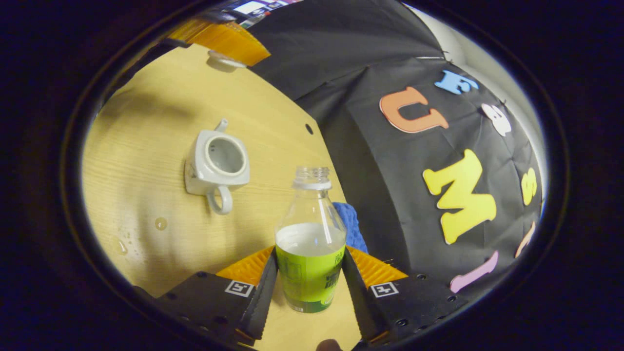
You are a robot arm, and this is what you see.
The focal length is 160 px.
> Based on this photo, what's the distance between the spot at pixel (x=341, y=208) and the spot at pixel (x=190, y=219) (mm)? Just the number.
438
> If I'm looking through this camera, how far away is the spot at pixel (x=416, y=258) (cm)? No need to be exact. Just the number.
45
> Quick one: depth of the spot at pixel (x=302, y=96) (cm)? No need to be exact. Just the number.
102
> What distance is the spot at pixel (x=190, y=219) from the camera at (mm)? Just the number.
143
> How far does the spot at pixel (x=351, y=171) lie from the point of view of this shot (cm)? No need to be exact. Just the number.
71
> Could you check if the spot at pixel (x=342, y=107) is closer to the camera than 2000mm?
yes
